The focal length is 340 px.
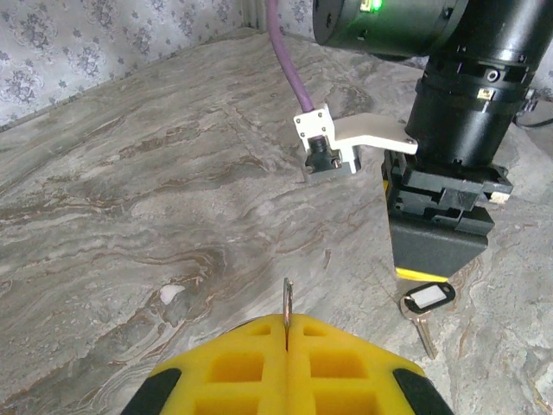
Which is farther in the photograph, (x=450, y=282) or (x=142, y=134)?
(x=142, y=134)

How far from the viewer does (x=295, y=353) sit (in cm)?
7.0

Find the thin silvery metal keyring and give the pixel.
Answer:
[287, 298]

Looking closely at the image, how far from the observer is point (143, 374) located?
0.840ft

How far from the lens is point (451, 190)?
0.610 ft

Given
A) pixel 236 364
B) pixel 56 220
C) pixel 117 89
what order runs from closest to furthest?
pixel 236 364
pixel 56 220
pixel 117 89

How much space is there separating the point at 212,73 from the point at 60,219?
1.248 ft

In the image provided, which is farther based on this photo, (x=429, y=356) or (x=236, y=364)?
(x=429, y=356)

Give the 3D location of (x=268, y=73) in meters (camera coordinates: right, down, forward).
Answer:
(-0.023, -0.244, 0.615)

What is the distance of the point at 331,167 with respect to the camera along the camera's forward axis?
0.224 m

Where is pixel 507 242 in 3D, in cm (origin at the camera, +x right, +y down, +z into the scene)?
(22.8, 3.5, 33.8)

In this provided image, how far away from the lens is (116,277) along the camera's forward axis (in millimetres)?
316

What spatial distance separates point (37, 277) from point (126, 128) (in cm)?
25.5

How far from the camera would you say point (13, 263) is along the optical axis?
1.081 ft

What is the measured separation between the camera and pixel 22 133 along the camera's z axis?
1.613ft

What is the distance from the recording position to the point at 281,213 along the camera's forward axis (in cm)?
37.2

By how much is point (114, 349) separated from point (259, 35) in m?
0.705

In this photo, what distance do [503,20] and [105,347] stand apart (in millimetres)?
335
